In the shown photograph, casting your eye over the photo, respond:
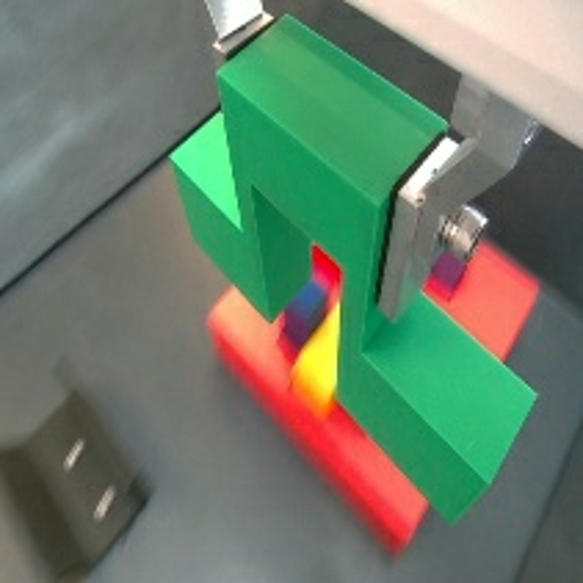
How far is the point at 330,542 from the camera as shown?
1.224ft

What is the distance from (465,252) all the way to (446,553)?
1.065 feet

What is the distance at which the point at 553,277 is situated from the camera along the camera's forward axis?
0.469 m

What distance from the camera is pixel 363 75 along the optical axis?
0.414ft

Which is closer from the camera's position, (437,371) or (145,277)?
(437,371)

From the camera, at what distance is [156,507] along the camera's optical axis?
1.278 ft

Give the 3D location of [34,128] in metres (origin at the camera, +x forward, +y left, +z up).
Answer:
(0.505, 0.298, 0.142)

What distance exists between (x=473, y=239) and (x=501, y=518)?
345mm

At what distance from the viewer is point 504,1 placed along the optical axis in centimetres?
6.4

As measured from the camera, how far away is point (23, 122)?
0.499m

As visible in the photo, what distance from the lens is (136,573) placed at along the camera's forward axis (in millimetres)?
366

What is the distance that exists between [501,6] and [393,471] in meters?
0.319

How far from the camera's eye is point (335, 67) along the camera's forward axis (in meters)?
0.129

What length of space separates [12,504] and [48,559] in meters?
0.050

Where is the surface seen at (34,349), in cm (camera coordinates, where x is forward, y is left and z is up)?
(46.1, 27.4, -4.7)

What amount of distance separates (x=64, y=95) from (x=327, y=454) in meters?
0.440

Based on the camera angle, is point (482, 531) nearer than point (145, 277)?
Yes

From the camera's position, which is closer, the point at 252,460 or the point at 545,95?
the point at 545,95

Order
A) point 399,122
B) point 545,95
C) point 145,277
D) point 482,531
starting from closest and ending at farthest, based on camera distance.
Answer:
point 545,95 < point 399,122 < point 482,531 < point 145,277

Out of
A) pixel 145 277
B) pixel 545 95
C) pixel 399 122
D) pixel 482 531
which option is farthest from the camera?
pixel 145 277

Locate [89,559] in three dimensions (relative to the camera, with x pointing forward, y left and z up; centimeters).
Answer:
(36.4, 17.2, -17.2)

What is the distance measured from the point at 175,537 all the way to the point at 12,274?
30.5cm

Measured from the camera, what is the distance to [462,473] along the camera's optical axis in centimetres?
13.8
